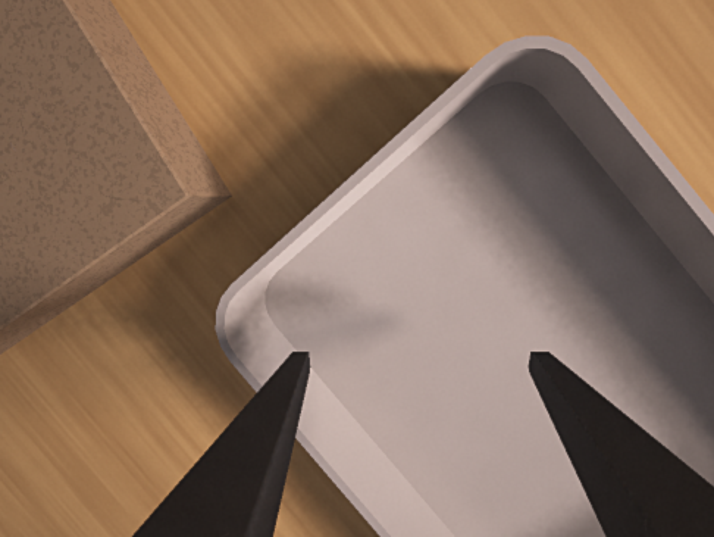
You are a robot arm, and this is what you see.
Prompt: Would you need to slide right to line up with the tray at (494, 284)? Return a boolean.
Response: True

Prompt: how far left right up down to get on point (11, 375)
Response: 17.3 centimetres to the left, 4.9 centimetres down

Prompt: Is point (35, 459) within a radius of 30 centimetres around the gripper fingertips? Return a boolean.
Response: True

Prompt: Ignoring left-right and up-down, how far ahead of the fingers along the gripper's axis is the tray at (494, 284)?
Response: 3.4 centimetres

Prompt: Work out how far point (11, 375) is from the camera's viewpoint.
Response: 17.7 centimetres

